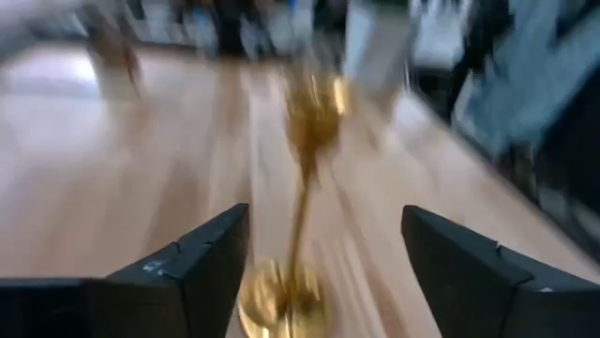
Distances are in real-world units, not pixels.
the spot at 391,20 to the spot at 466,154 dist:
10.8 inches.
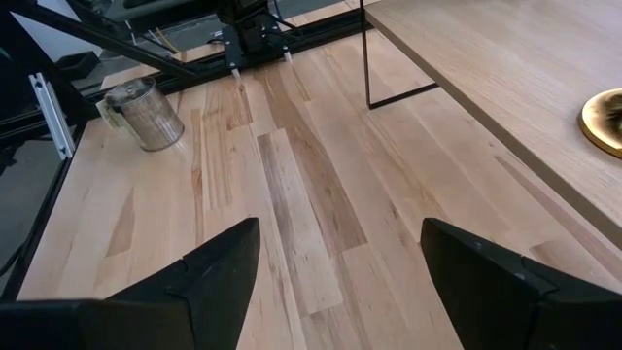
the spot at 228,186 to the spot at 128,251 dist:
5.7 inches.
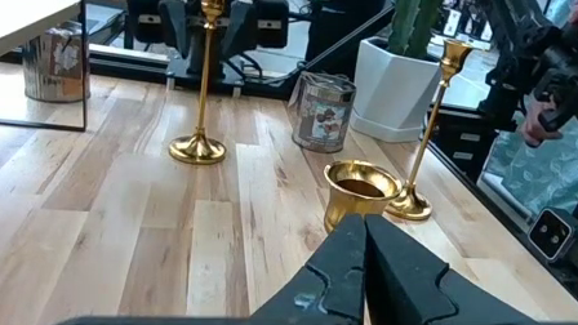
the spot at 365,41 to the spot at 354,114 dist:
4.7 inches.
